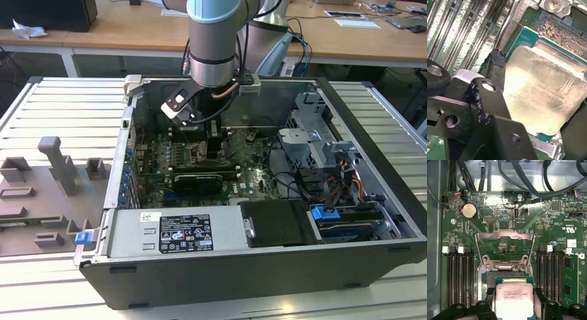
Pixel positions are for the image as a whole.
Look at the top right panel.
depth reading for point (566, 149): 141 mm.
the cpu located at (543, 84) depth (from camera): 141 mm.
depth of point (508, 3): 160 mm.
range to point (567, 29): 162 mm.
estimated depth of point (563, 16): 161 mm.
distance from camera to point (449, 30): 168 mm.
